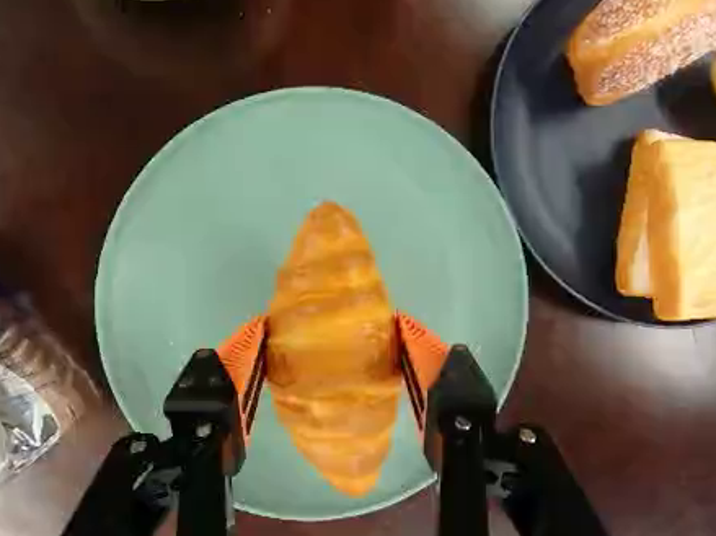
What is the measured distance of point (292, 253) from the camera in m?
0.180

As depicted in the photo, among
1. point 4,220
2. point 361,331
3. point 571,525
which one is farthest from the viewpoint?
point 4,220

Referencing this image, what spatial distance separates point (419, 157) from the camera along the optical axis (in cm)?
24.7

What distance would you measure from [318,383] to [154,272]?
12.6cm

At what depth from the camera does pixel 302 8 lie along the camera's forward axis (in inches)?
9.90

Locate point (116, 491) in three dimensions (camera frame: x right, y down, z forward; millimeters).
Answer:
(-67, 62, 104)

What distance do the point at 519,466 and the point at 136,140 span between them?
25.8 centimetres

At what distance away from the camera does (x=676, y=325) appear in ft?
0.914

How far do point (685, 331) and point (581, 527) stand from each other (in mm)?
258

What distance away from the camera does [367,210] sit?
0.248m

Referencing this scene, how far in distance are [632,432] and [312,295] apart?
0.255 metres

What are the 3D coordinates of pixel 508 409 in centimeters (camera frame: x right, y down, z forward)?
(9.8, 9.5, 26.5)

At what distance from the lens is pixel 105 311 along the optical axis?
21.4cm

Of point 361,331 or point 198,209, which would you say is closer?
point 361,331

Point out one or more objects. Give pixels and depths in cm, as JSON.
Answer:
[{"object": "dark plate", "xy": [570, 243], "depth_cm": 27.0}, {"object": "green plate", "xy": [159, 268], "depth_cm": 22.4}, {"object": "croissant", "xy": [333, 351], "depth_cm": 16.6}]

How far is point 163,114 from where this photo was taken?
0.779ft

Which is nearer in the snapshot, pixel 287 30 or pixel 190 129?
pixel 190 129

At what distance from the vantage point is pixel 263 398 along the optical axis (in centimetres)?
23.5
